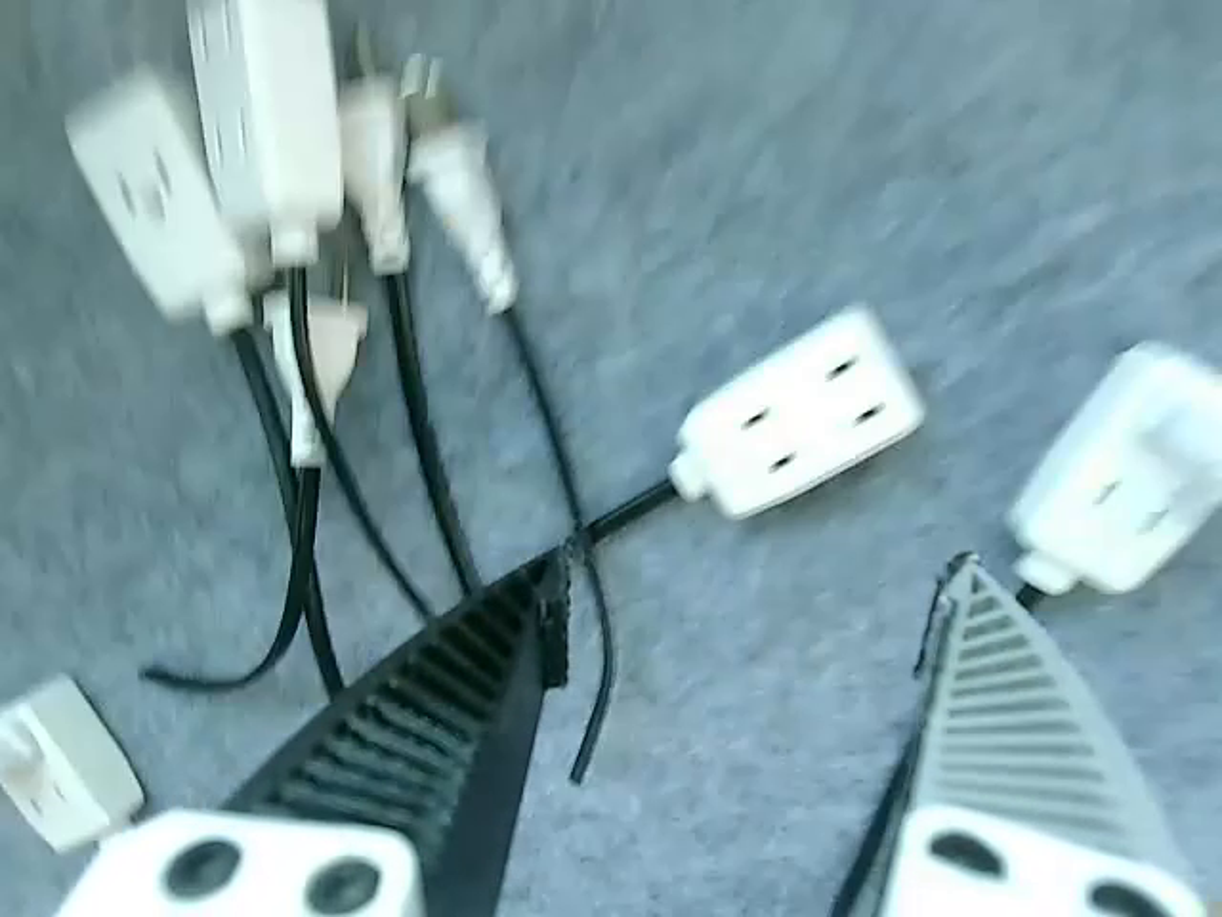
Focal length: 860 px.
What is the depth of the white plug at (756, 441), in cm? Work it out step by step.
Actual span ~ 6.2 cm
Edges: (676, 488), (896, 360)
Span in the image = sqrt((896 - 676)**2 + (488 - 360)**2) = 255 px
Distance = focal length * actual span / span in the image = 860 * 6.2 / 255 = 20.9 cm
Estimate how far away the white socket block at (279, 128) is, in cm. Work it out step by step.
Actual span ~ 3.0 cm
Edges: (205, 136), (336, 123)
Span in the image = sqrt((336 - 205)**2 + (136 - 123)**2) = 132 px
Distance = focal length * actual span / span in the image = 860 * 3.0 / 132 = 19.5 cm
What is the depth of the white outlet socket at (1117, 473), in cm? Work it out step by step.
Actual span ~ 3.7 cm
Edges: (1062, 432), (1194, 532)
Span in the image = sqrt((1194 - 1062)**2 + (532 - 432)**2) = 166 px
Distance = focal length * actual span / span in the image = 860 * 3.7 / 166 = 19.2 cm
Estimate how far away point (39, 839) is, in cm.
29.1
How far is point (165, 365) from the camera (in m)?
0.25
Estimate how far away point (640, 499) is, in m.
0.23
